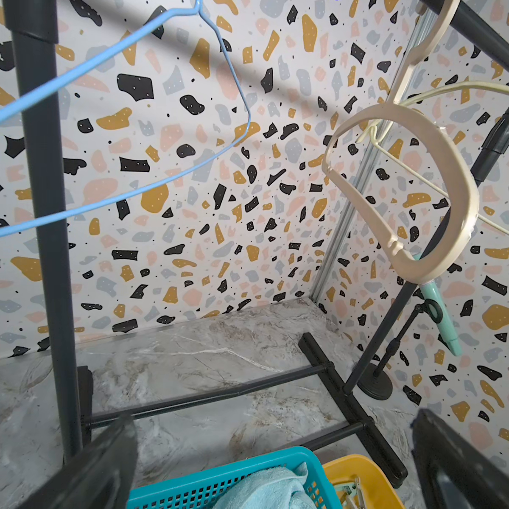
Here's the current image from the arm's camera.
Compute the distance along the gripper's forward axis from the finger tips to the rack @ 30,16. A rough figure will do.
I'd say 15 cm.
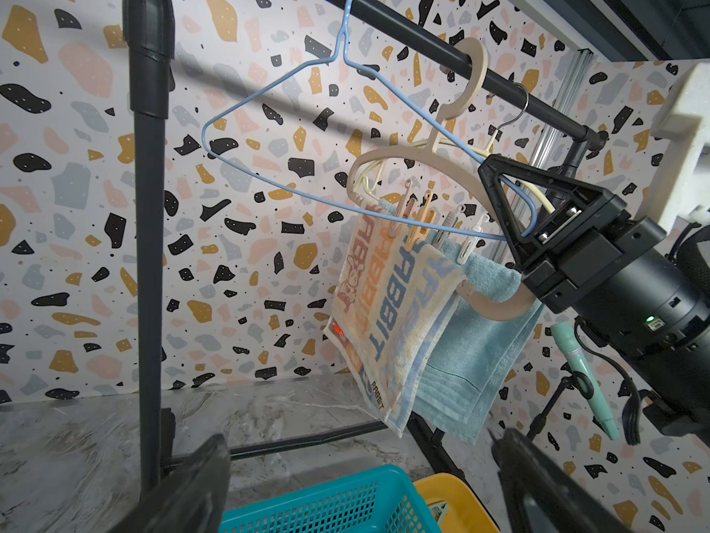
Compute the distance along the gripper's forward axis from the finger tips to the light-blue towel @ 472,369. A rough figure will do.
I'd say 23 cm.
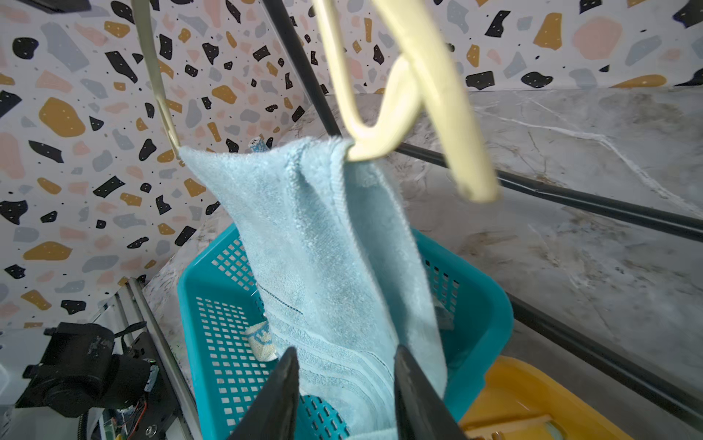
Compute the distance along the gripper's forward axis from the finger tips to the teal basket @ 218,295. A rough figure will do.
I'd say 22 cm.
